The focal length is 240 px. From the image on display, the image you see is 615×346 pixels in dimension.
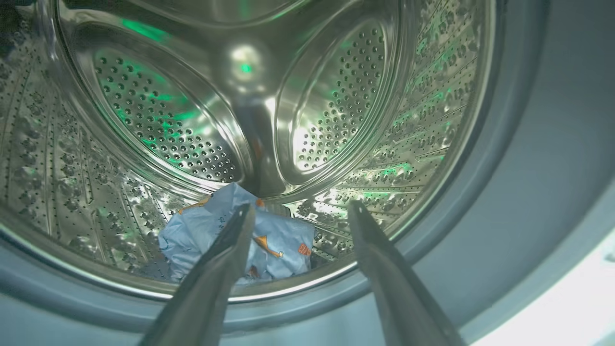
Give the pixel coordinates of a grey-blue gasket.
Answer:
[528, 168]

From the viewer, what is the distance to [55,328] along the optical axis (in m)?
0.13

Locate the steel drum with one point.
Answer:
[336,96]
